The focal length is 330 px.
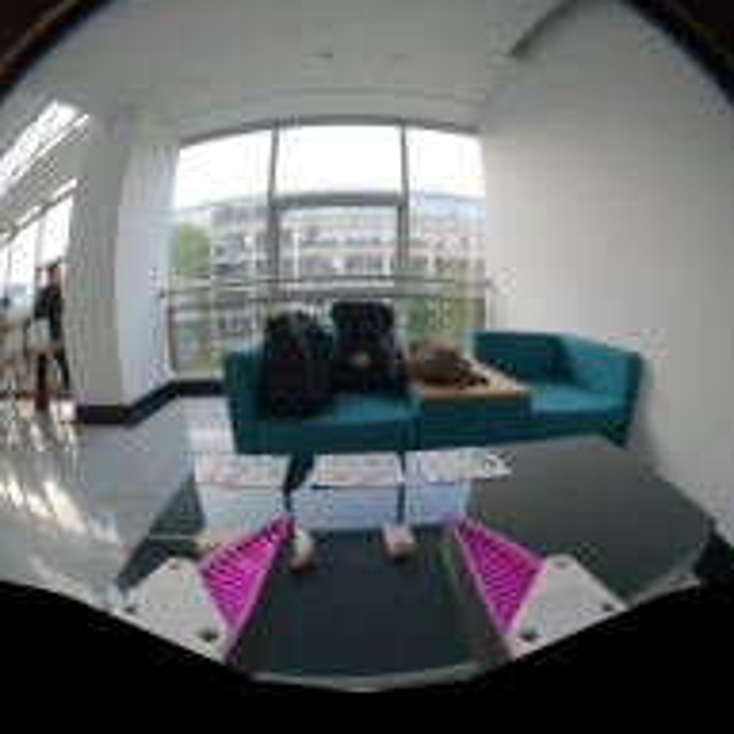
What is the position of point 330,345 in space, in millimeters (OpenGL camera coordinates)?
(-166, 98, -1529)

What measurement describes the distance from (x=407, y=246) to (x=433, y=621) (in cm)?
313.4

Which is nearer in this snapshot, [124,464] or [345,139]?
[124,464]

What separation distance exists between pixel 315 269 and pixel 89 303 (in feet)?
7.130

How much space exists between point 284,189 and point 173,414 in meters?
2.369

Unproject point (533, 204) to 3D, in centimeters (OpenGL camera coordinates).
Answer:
(121.9, 121.8, -202.8)

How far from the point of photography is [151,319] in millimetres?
2694

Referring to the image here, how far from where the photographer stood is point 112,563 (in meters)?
0.802

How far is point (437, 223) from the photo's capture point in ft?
9.974

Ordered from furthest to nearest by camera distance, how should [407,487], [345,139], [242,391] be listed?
1. [345,139]
2. [242,391]
3. [407,487]

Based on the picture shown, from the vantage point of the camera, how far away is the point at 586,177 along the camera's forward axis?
1343 millimetres

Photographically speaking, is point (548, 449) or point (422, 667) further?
point (548, 449)

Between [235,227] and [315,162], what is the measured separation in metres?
1.040

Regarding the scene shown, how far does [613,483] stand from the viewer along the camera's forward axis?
23.91 inches

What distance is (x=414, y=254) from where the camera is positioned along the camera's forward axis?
3098mm

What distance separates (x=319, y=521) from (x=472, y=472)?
1.247ft

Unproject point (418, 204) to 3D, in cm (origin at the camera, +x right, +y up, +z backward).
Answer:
(50.7, 160.8, -300.0)

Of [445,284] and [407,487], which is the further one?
[445,284]

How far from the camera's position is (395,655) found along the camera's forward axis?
0.933ft

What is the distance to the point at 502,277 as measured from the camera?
2731 mm

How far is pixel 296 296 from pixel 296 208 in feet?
2.969

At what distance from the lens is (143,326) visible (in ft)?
8.368

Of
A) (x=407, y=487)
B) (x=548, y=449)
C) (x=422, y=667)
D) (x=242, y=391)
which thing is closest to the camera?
(x=422, y=667)
